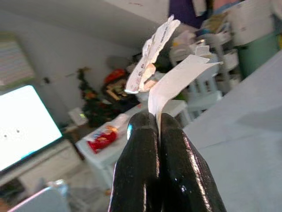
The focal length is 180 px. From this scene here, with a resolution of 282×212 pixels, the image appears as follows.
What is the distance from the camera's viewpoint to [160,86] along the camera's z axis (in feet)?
0.347

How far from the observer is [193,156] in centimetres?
6.4

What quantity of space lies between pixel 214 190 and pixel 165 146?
22 mm

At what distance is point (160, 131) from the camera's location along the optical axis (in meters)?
0.079

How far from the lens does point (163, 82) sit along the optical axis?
0.353 feet

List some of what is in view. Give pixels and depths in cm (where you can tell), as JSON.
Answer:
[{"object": "strip", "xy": [176, 82], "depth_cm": 10.4}, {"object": "printed receipt-like scrap", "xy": [151, 46]}]

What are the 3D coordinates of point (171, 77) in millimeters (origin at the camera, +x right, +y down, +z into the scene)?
(17, -17, 108)

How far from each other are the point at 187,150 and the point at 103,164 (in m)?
0.901

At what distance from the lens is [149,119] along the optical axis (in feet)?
0.273

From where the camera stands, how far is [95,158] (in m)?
0.958

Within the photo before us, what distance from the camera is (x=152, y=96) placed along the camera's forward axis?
106 mm

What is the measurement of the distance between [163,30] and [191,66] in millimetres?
37

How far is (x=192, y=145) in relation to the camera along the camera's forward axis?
0.225 ft

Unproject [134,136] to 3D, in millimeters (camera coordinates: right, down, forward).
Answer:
(-3, 12, 70)
